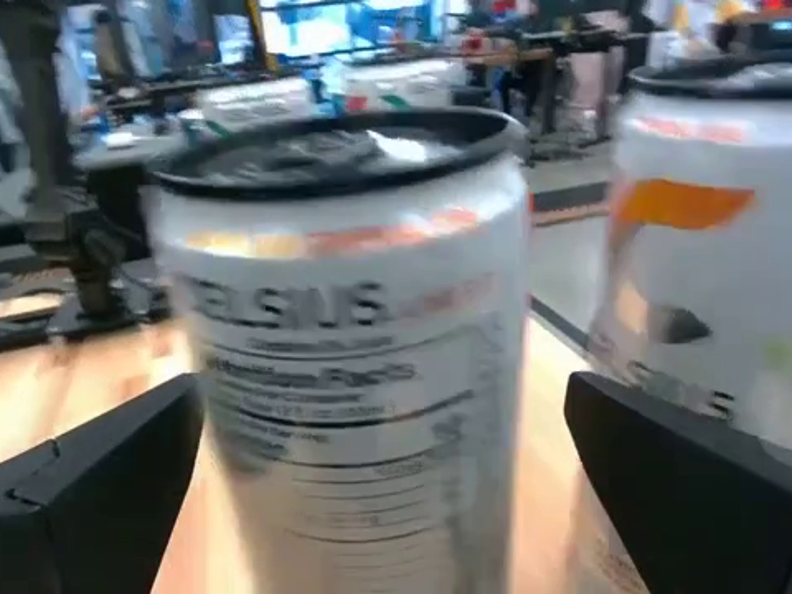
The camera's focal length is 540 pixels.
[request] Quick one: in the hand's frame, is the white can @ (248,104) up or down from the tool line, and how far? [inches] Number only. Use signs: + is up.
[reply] 2.1
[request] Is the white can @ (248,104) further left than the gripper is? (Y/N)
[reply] Y
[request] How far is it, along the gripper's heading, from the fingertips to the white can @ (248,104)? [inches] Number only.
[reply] 6.5
